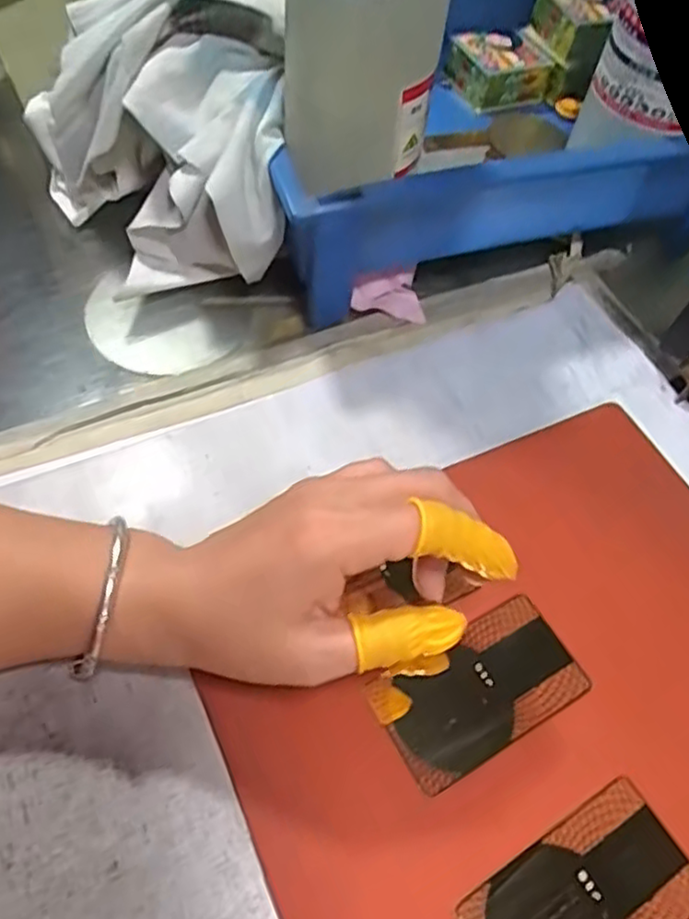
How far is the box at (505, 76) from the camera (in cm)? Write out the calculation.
Endpoints: (443, 68), (553, 68)
Physical size ≈ 7.5 cm
Size in pixels = 553 - 443 = 110 px
Focal length ≈ 700 px
Distance = focal length · physical size / size in pixels = 700 · 7.5 / 110 = 47.7 cm
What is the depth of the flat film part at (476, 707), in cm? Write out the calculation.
Endpoints: (399, 752), (561, 641)
Physical size ≈ 8.0 cm
Size in pixels = √((561 - 399)² + (752 - 641)²) = 196 px
Distance = focal length · physical size / size in pixels = 700 · 8.0 / 196 = 28.6 cm
